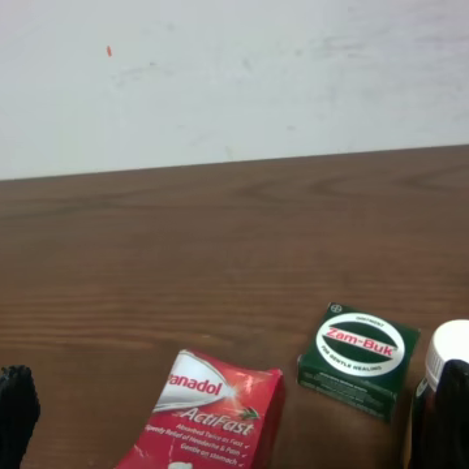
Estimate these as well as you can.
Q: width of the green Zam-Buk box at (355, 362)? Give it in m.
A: I'd put it at 0.059m.
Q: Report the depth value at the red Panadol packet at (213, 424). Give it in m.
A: 0.228m or so.
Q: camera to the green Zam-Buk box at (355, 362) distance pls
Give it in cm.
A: Around 26.5cm.
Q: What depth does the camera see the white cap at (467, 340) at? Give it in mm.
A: Close to 167mm.
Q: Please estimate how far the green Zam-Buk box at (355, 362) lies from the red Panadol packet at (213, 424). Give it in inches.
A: My estimate is 3.9in.
